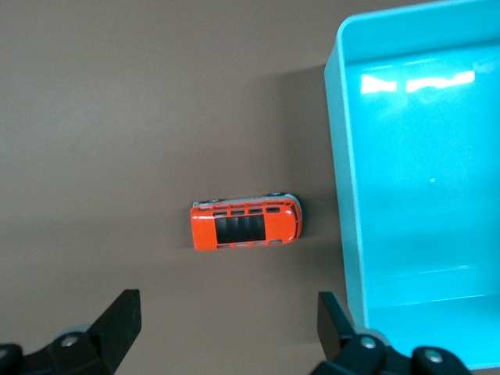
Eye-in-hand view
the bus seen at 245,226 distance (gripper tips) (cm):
14.7
